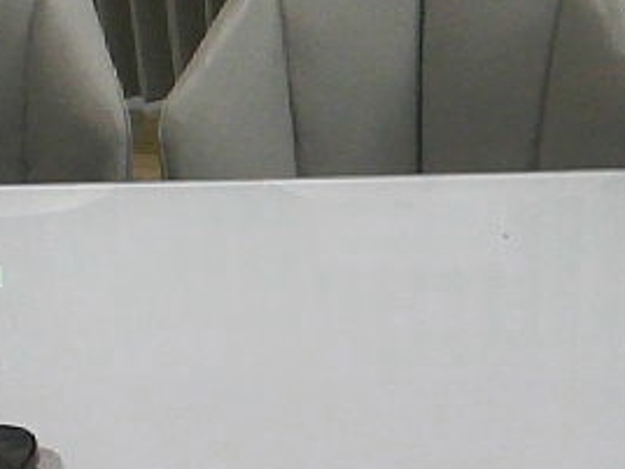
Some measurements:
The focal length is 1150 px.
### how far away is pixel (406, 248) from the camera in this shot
Approximately 754 mm.

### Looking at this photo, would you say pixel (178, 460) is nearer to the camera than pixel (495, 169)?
Yes.

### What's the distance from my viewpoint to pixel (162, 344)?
Approximately 636 mm.

